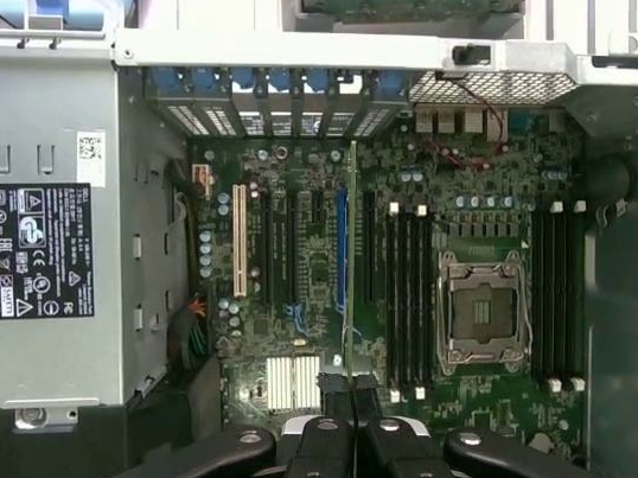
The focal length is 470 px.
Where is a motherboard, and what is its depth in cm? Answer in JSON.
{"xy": [433, 208], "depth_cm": 36.6}
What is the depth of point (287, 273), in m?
0.372
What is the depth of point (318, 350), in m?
0.379
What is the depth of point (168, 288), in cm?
31.3
